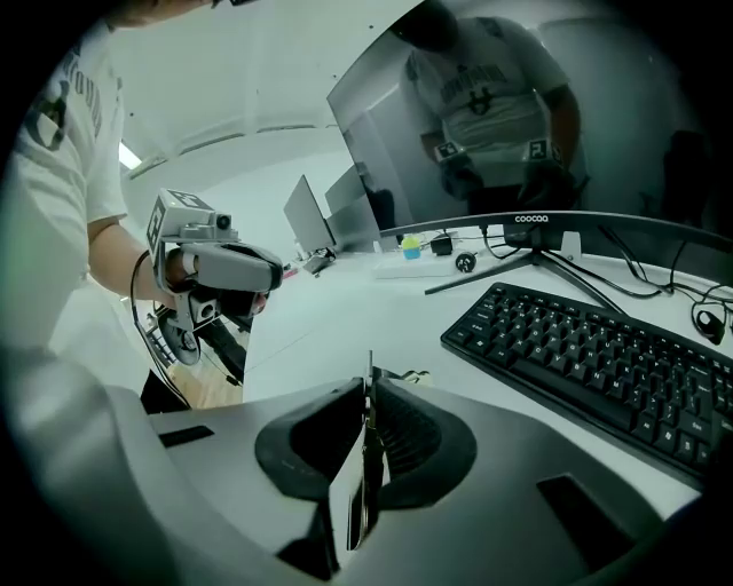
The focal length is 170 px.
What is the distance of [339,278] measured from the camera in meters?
0.620

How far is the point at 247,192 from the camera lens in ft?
7.736

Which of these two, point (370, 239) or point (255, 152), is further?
point (255, 152)

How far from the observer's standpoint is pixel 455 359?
17.0 cm

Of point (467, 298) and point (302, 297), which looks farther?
point (302, 297)

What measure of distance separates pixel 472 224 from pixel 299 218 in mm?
1046

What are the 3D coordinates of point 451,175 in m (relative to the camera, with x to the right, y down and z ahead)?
(0.123, -0.178, 0.215)

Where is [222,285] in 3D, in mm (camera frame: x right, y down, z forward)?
(-134, -7, 128)

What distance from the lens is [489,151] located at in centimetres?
15.7

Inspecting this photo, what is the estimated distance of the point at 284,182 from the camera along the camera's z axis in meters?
2.655

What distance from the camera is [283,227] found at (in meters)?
2.776

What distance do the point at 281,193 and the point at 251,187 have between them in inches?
21.62

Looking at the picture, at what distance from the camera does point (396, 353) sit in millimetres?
211

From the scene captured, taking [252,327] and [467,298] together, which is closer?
[467,298]

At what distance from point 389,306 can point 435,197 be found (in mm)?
210

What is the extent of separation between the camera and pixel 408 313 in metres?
0.283

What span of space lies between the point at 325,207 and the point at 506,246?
11.251 feet
